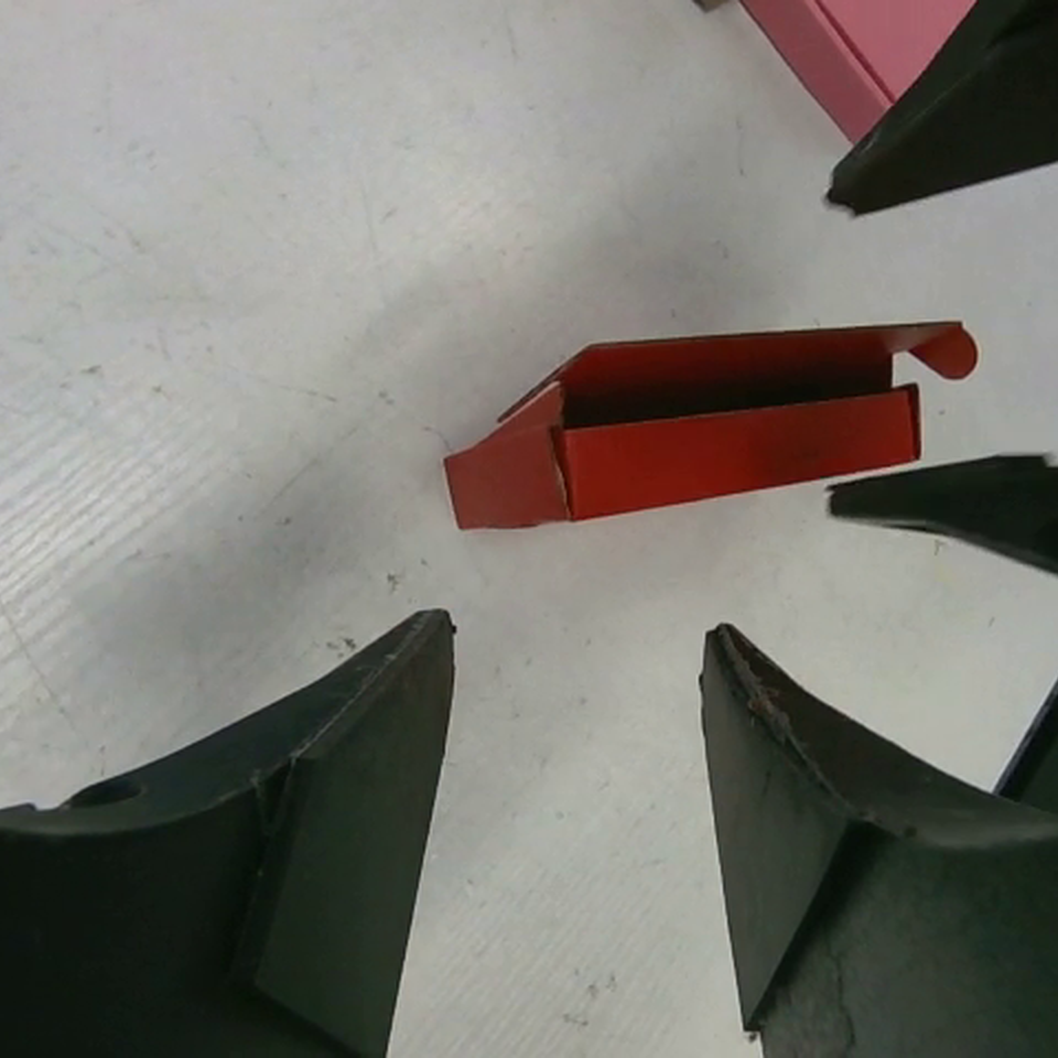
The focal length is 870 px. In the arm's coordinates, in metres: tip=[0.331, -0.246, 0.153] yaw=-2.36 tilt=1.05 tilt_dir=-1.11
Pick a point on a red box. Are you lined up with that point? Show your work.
Red box: at (624, 439)
Spot straight below the gripper: (380, 624)
Error right in the picture ~ 0.038 m
Error up in the picture ~ 0.047 m
Picture right, in the arm's axes = (cos(yaw), sin(yaw)) = (cos(-2.36), sin(-2.36)) = (-0.710, -0.704)
Picture up, in the arm's axes = (-sin(yaw), cos(yaw)) = (0.704, -0.710)
Move = error right * picture right + error up * picture up = 0.038 * (-0.710, -0.704) + 0.047 * (0.704, -0.710) = (0.006, -0.060) m
New position = tip + move = (0.331, -0.246) + (0.006, -0.060) = (0.337, -0.306) m
Length of the move = sqrt(0.006**2 + (-0.060)**2) = 0.060 m
Lined up (within 0.02 m)? 0.060 >= 0.02, so no
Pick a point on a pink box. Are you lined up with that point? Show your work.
Pink box: at (856, 54)
Spot straight below the gripper: (380, 624)
Error right in the picture ~ 0.175 m
Error up in the picture ~ 0.227 m
Picture right, in the arm's axes = (cos(yaw), sin(yaw)) = (cos(-2.36), sin(-2.36)) = (-0.710, -0.704)
Picture up, in the arm's axes = (-sin(yaw), cos(yaw)) = (0.704, -0.710)
Move = error right * picture right + error up * picture up = 0.175 * (-0.710, -0.704) + 0.227 * (0.704, -0.710) = (0.036, -0.284) m
New position = tip + move = (0.331, -0.246) + (0.036, -0.284) = (0.367, -0.530) m
Length of the move = sqrt(0.036**2 + (-0.284)**2) = 0.286 m
Lined up (within 0.02 m)? 0.286 >= 0.02, so no
